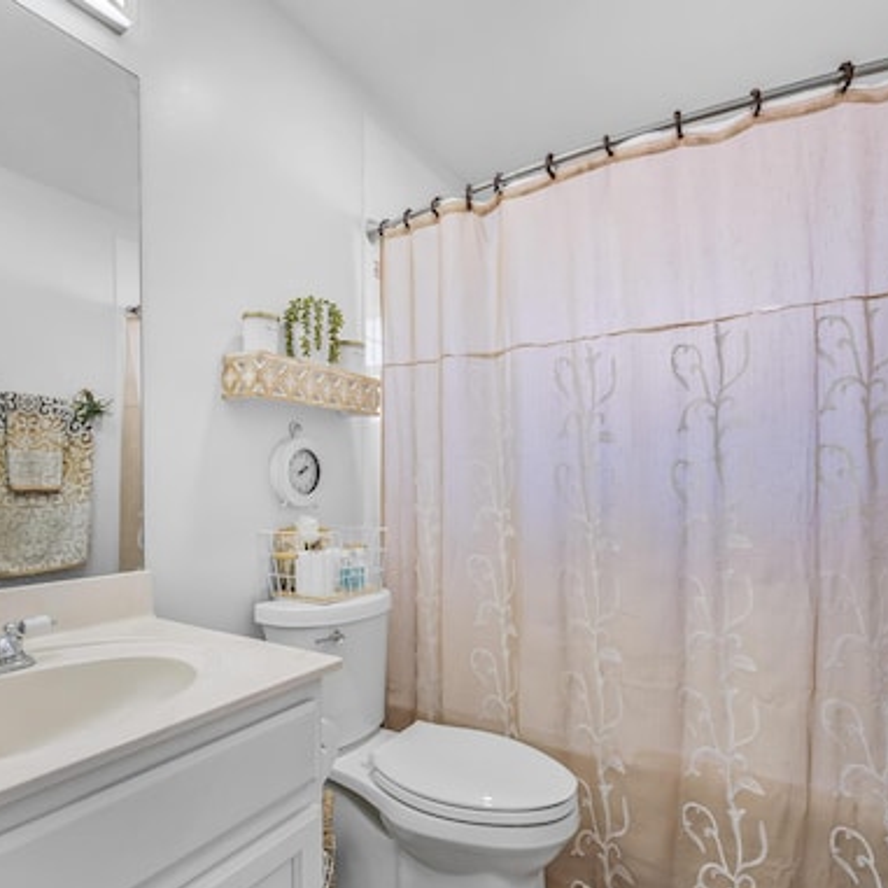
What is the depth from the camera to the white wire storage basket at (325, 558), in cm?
163.2
